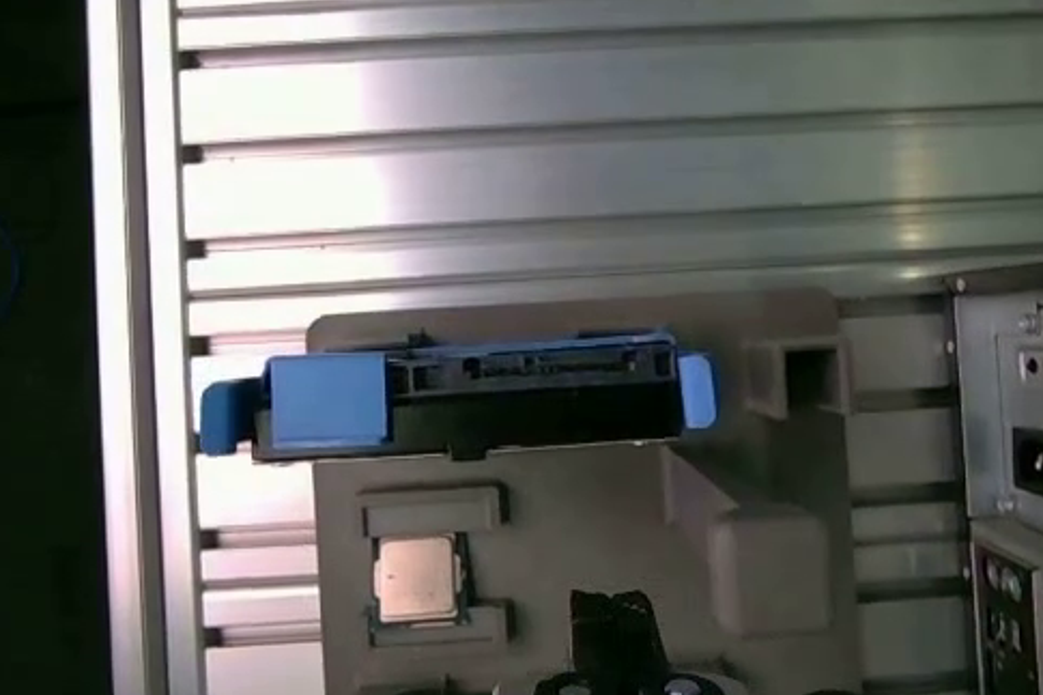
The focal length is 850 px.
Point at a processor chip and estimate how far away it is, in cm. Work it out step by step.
Pixel: (416, 577)
Edge pixels: (375, 578), (461, 578)
Size in pixels = 461 - 375 = 86 px
Real size: about 3.4 cm
Depth = focal length * real size / size in pixels = 850 * 3.4 / 86 = 33.6 cm
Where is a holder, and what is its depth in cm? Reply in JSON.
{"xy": [583, 513], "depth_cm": 34.4}
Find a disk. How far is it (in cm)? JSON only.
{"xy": [487, 399], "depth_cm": 19.8}
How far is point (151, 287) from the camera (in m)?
0.348
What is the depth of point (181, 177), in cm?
35.4
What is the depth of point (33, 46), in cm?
115.5
